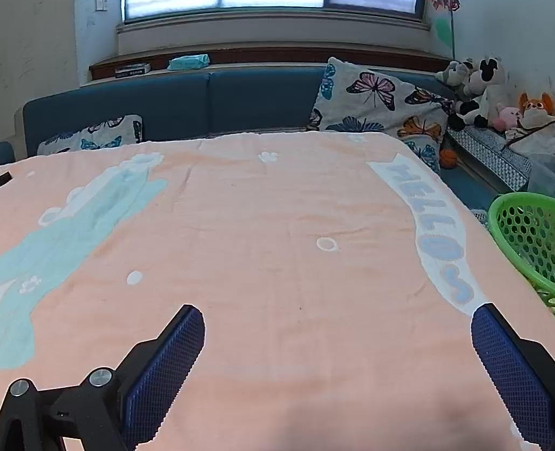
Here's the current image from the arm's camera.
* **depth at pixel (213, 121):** 1380 millimetres
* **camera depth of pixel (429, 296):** 312 millimetres
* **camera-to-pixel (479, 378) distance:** 225 millimetres
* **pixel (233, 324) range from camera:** 297 millimetres
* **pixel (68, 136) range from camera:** 1267 millimetres
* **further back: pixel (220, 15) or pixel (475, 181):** pixel (220, 15)
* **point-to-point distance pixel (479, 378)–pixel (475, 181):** 1182 millimetres
